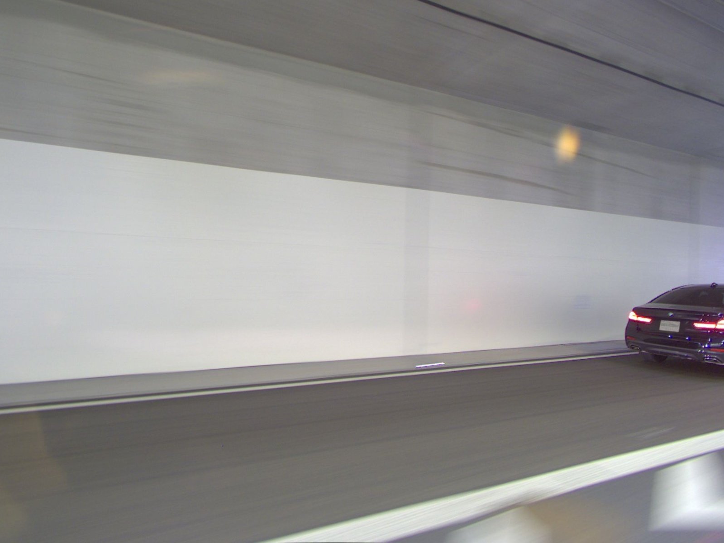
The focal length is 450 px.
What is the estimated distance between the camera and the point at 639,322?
7.50 meters

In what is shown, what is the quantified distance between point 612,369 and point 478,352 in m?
2.30

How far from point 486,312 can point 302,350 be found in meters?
4.11

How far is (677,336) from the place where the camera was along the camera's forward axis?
23.1 ft

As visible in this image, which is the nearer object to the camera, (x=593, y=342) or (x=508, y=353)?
(x=508, y=353)

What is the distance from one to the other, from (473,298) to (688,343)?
355 cm

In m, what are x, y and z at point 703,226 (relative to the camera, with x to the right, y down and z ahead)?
(9.92, -1.24, 13.58)

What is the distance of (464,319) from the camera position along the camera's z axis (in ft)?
29.6

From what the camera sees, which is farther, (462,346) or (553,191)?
(553,191)

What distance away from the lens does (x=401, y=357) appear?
821 centimetres

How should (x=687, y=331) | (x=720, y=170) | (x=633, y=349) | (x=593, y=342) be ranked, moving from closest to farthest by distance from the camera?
(x=687, y=331), (x=633, y=349), (x=593, y=342), (x=720, y=170)

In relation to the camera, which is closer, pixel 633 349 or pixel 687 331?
pixel 687 331

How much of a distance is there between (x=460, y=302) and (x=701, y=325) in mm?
3724

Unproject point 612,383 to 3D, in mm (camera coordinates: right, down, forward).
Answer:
(3719, 1593, 6841)

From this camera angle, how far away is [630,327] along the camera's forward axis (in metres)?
7.55

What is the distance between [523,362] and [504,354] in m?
0.61

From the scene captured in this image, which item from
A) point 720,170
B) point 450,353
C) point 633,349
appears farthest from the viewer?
point 720,170

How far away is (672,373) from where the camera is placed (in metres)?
7.40

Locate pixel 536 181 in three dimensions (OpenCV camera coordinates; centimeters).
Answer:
(384, -190, 1011)

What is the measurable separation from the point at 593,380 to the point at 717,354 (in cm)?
173

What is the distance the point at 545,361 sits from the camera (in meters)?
8.41

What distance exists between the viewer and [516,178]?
32.2 feet

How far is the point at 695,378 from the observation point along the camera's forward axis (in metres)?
7.29
